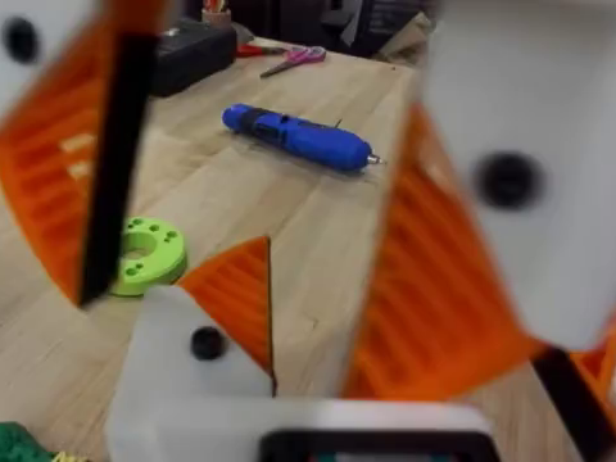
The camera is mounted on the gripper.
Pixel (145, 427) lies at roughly 9.7 cm from the camera.
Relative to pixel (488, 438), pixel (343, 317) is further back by 28.5 cm.
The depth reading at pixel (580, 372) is 17.9 cm.
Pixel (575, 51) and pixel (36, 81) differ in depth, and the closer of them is pixel (575, 51).
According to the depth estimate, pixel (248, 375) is 12.0 cm from the camera.
